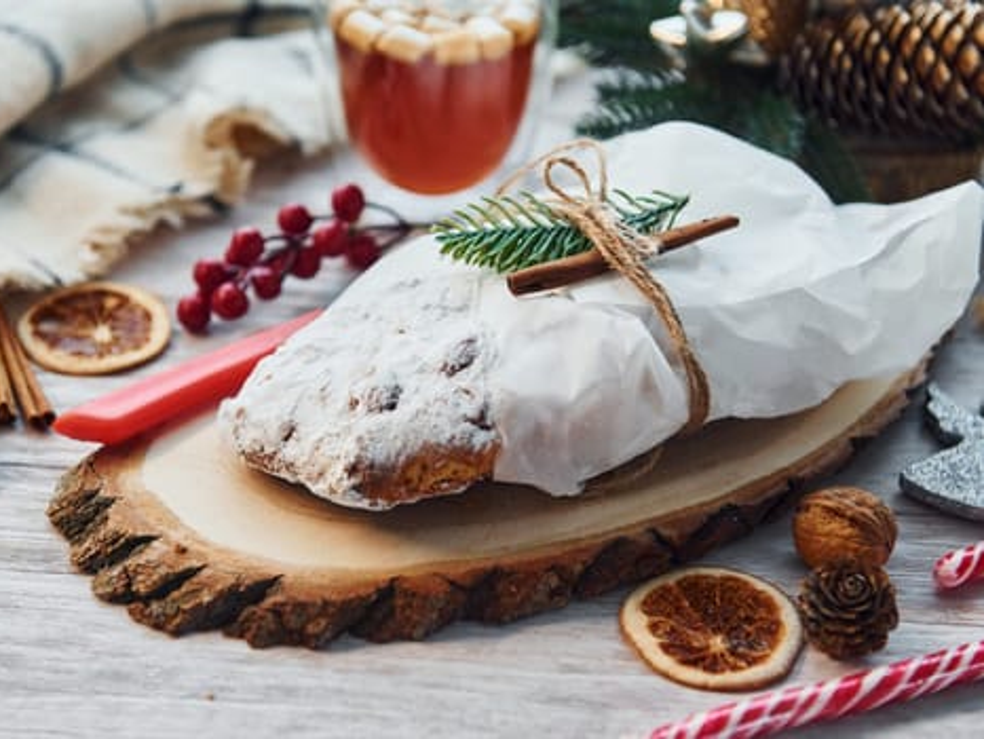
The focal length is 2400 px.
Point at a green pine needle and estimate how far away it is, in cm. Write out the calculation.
Position in the image: (539, 229)
Edges: (440, 241), (687, 203)
Size in pixels = √((687 - 440)² + (241 - 203)²) = 250 px
Actual size ≈ 8.0 cm
Depth = focal length · actual size / size in pixels = 2400 · 8.0 / 250 = 76.8 cm
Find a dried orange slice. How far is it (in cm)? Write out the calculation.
Position in the image: (714, 628)
Edges: (621, 613), (801, 642)
Size in pixels = √((801 - 621)² + (642 - 613)²) = 182 px
Actual size ≈ 5.5 cm
Depth = focal length · actual size / size in pixels = 2400 · 5.5 / 182 = 72.5 cm
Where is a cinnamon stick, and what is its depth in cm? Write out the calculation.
Position in the image: (598, 262)
Edges: (507, 286), (738, 220)
Size in pixels = √((738 - 507)² + (286 - 220)²) = 240 px
Actual size ≈ 7.5 cm
Depth = focal length · actual size / size in pixels = 2400 · 7.5 / 240 = 75.0 cm
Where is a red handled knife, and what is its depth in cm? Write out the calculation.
Position in the image: (174, 389)
Edges: (66, 436), (319, 313)
Size in pixels = √((319 - 66)² + (436 - 313)²) = 281 px
Actual size ≈ 9.3 cm
Depth = focal length · actual size / size in pixels = 2400 · 9.3 / 281 = 79.4 cm
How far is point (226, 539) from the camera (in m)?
0.734
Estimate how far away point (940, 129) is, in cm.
88.8
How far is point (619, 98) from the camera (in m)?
0.931
